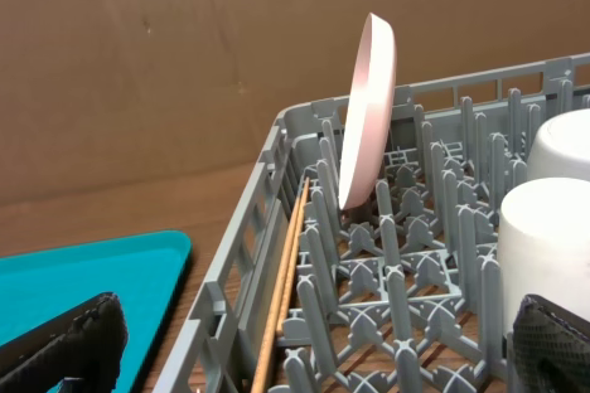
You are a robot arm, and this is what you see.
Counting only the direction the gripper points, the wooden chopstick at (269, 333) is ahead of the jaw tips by 5.6 inches.
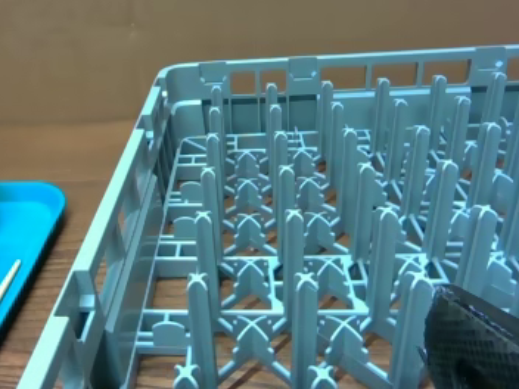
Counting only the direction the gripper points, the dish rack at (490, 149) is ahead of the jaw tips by 9.6 inches.
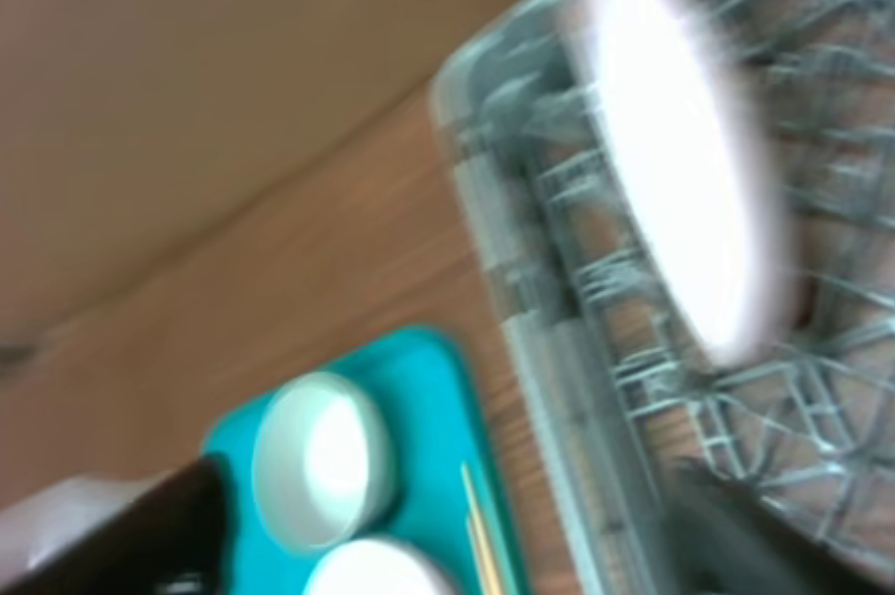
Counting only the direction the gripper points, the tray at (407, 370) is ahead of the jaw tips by 13.2 inches.
